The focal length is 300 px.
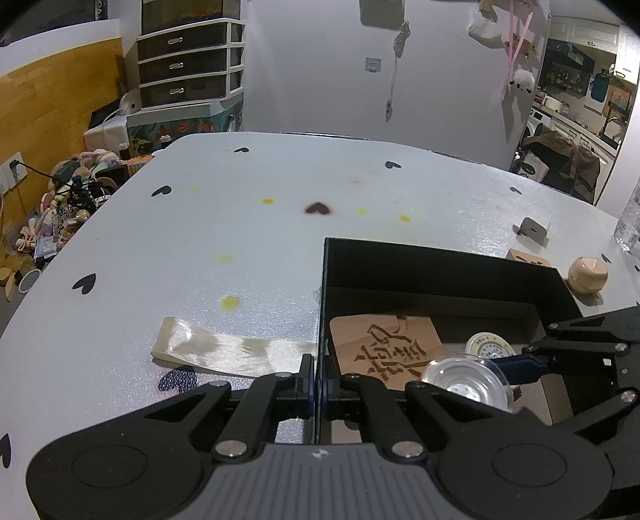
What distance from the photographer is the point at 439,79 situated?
818 millimetres

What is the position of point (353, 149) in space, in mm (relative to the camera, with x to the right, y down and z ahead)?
(62, -250, 477)

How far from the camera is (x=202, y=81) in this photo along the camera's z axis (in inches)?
27.89

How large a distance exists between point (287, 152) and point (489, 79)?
3.110 ft

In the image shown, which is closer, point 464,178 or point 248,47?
point 464,178

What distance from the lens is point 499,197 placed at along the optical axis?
41.8cm

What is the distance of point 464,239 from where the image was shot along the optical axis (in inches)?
12.58

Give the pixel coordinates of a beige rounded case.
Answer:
[588,275]

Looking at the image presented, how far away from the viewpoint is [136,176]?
0.389 metres

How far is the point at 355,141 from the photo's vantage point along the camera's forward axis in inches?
20.15

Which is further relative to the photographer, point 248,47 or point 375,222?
point 248,47

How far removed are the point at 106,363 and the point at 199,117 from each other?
823mm

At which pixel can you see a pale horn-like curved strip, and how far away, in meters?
(228, 352), 0.199 meters

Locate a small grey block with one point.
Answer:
(534,230)

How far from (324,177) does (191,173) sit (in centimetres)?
19.9

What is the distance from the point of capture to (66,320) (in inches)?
7.77

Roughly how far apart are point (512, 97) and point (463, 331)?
1.166 metres

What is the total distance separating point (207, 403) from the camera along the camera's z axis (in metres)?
0.082

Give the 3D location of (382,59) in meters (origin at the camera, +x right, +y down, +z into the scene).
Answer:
(0.228, -0.825, 0.801)

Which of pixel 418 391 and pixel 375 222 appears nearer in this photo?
pixel 418 391
